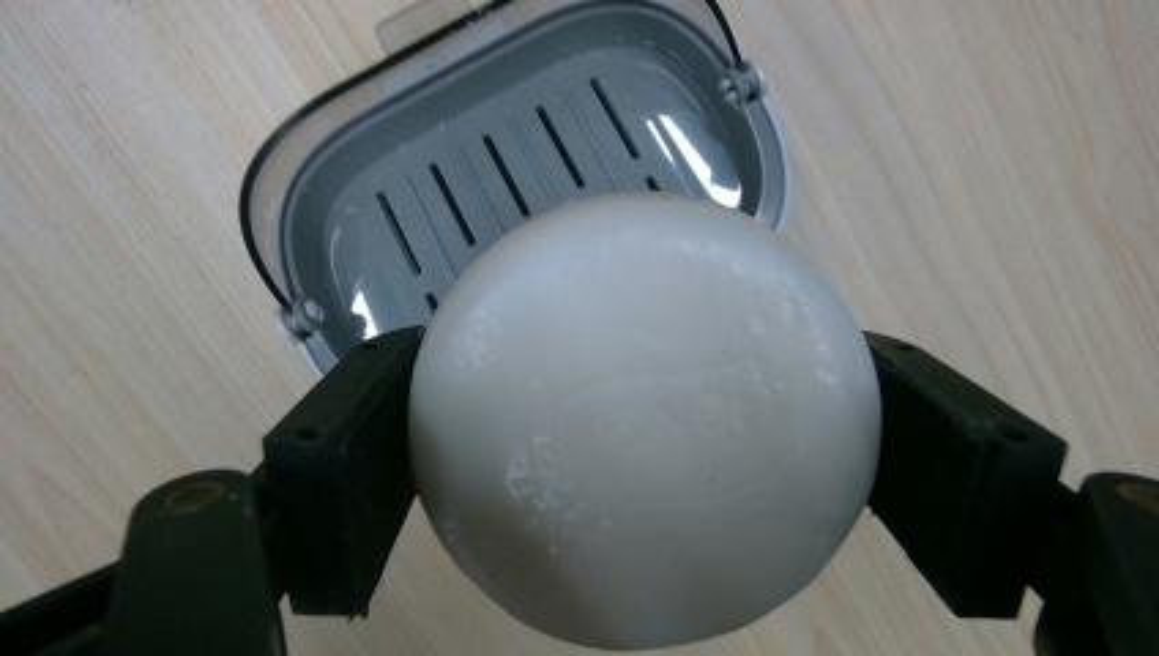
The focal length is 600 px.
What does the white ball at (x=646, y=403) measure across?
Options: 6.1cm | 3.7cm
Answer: 6.1cm
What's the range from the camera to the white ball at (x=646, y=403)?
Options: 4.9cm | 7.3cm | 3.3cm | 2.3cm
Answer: 7.3cm
